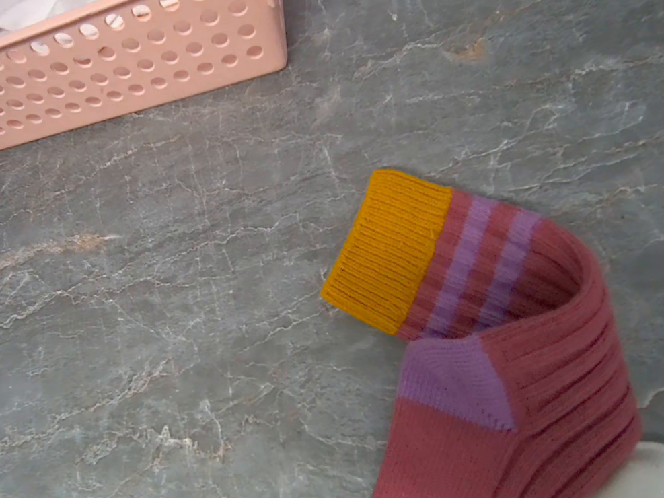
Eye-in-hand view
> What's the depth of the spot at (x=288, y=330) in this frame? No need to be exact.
23 cm
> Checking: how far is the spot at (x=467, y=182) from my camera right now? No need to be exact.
25 cm
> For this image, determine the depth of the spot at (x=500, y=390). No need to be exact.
19 cm
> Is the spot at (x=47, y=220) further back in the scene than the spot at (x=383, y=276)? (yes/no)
Yes
